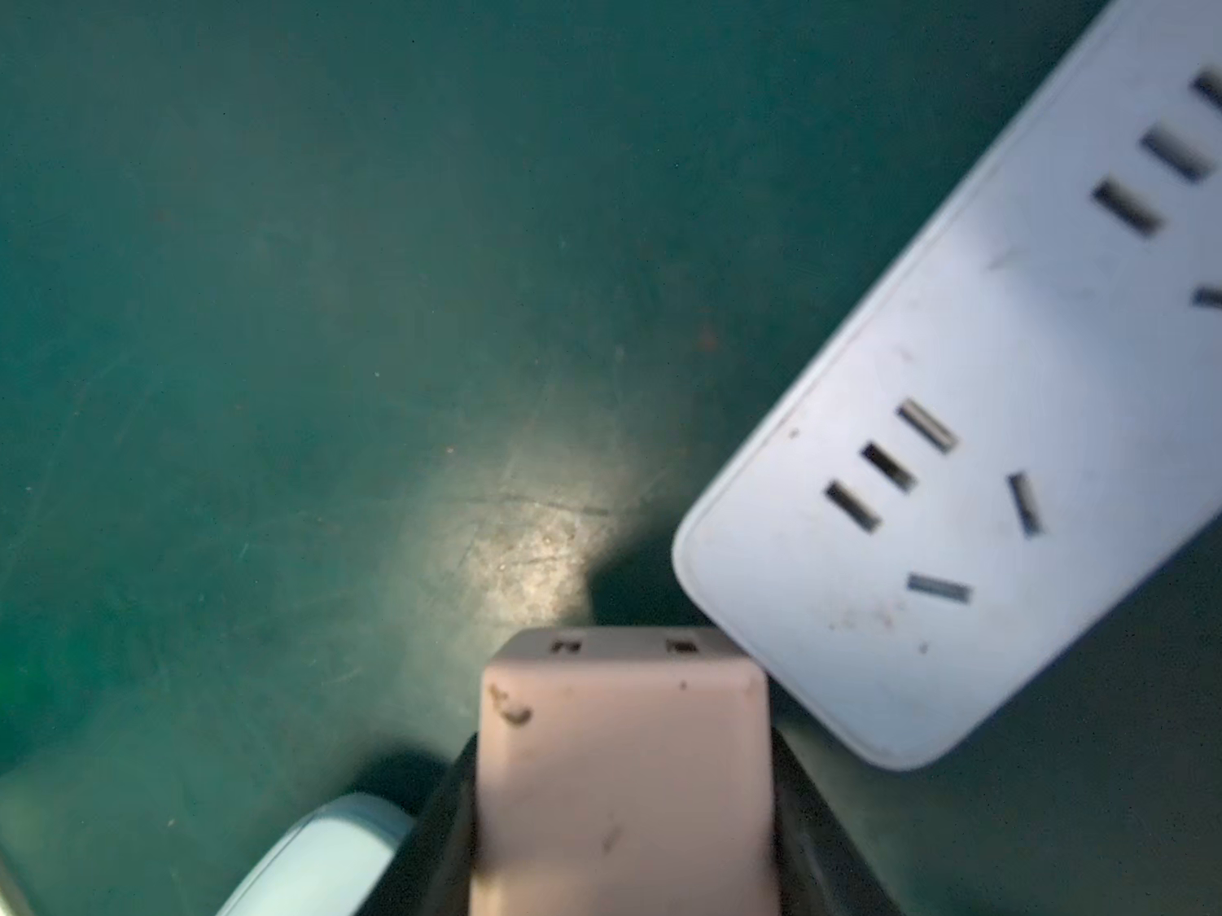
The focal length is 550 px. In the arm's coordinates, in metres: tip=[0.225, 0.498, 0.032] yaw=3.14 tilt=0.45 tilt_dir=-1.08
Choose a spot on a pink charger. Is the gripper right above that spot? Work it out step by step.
Pink charger: pixel (623, 839)
Going straight down, the gripper lands at: (616, 778)
Gap right in the image ≈ 0.006 m
Gap up in the image ≈ 0.007 m (measured parallel to the ground, though from here the point appears below the landing spot)
Image right, in the arm's axes = (cos(yaw), sin(yaw)) = (cos(3.14), sin(3.14)) = (-1.000, 0.002)
Image up, in the arm's axes = (-sin(yaw), cos(yaw)) = (-0.002, -1.000)
Move = gap right * image right + gap up * image up = 0.006 * (-1.000, 0.002) + 0.007 * (-0.002, -1.000) = (-0.006, -0.007) m
Target = tip + move = (0.225, 0.498) + (-0.006, -0.007) = (0.219, 0.491) m
Distance to move = sqrt((-0.006)^2 + (-0.007)^2) = 0.009 m
Lined up (within 0.02 m)? 0.009 < 0.02, so yes
